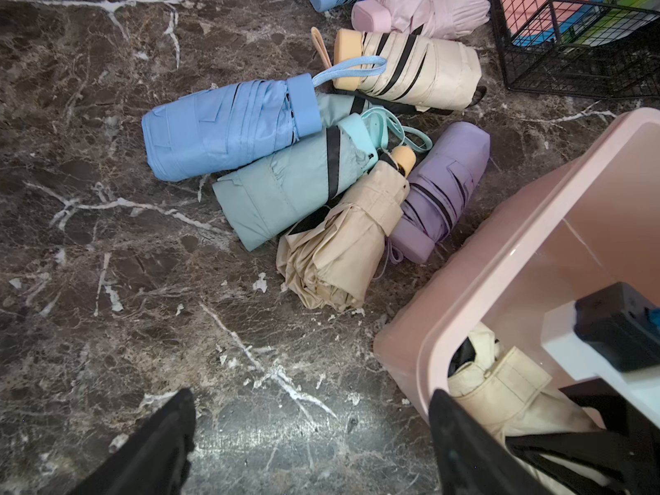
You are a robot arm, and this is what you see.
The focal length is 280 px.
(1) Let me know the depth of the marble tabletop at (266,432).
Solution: roughly 25.8 centimeters
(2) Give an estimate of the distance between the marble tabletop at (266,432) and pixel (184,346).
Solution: roughly 10.9 centimeters
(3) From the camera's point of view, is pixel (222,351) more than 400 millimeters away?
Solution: no
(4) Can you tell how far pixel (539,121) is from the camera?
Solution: roughly 41.3 centimeters
